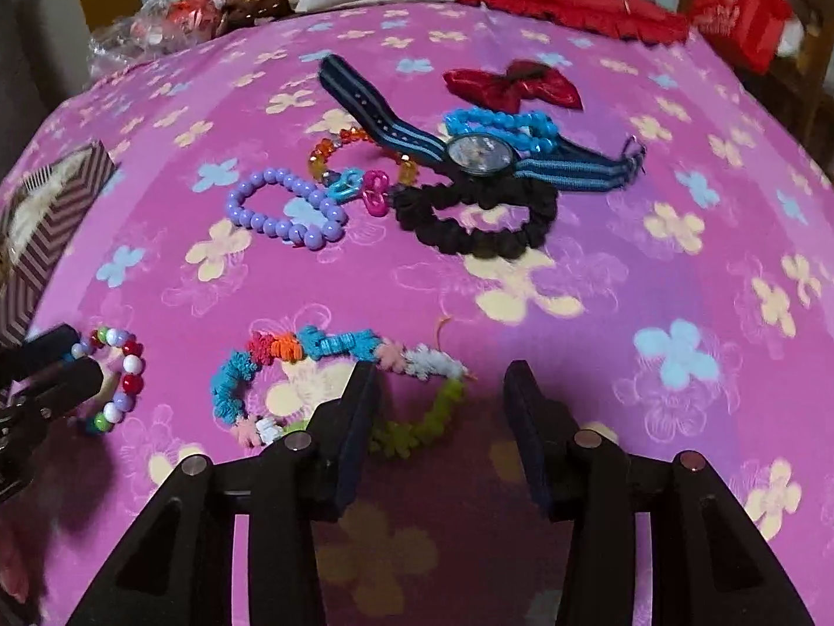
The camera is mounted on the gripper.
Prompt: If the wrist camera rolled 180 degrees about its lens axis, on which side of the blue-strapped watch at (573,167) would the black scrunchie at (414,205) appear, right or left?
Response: right

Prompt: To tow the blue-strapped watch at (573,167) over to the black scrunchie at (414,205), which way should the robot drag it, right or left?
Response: left

